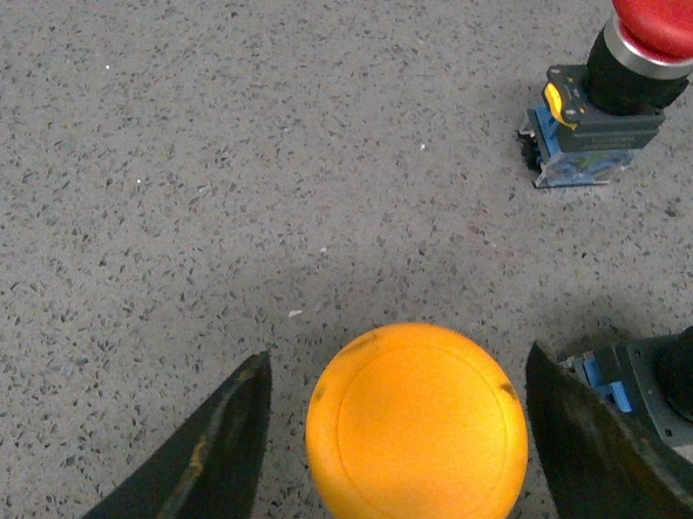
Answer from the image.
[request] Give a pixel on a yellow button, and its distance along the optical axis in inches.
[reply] (415, 428), 3 inches
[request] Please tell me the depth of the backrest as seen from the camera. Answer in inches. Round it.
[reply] No backrest in view, so I can't say.
